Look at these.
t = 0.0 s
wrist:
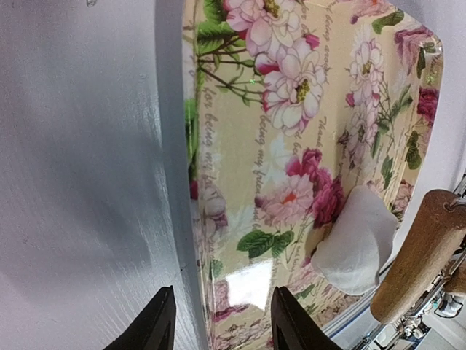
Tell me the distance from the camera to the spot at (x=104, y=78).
6.8 cm
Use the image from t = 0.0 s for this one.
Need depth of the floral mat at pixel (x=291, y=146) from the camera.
11.0 cm
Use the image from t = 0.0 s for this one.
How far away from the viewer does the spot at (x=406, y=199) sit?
19.8 cm
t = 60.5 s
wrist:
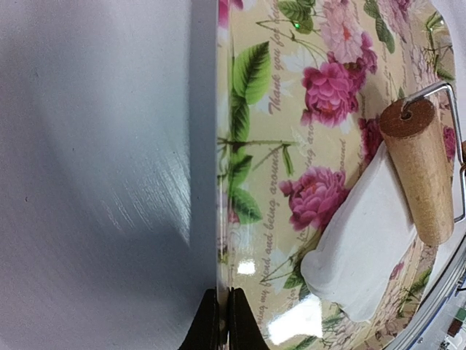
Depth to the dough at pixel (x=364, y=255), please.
11.3 cm
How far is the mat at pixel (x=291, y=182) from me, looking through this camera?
9.8 cm
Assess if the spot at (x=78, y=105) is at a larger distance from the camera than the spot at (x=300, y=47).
No
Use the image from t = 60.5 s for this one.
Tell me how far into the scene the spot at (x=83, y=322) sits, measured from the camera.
7.8 cm
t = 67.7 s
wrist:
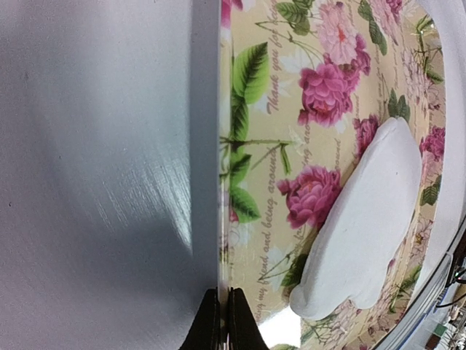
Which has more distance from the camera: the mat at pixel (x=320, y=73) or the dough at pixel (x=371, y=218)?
The dough
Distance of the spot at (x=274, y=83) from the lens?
9.1 cm
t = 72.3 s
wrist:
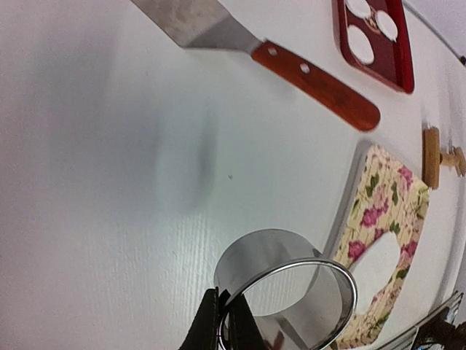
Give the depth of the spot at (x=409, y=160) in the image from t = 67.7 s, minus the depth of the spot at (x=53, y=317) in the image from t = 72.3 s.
-3.8 cm
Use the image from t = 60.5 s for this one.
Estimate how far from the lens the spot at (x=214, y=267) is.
9.5 cm
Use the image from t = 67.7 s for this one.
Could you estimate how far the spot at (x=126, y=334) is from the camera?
8.3 cm
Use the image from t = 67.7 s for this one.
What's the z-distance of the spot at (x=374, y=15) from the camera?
11.4 cm
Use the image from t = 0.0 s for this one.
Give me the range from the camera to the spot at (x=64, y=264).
8.5 cm
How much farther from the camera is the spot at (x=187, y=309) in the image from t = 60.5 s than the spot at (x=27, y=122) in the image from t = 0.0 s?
3.3 cm
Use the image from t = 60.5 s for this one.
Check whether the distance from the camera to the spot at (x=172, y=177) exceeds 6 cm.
Yes
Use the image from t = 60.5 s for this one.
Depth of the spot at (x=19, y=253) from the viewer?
6.6 cm
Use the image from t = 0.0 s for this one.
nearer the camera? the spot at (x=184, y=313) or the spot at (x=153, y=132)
The spot at (x=153, y=132)
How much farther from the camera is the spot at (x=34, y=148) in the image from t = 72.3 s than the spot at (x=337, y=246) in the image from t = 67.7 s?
6.8 cm
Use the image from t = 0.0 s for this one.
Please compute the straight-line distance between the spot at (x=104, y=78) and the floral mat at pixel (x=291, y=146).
8.2 cm
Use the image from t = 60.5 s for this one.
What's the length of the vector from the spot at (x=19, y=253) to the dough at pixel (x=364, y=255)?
15.8 cm
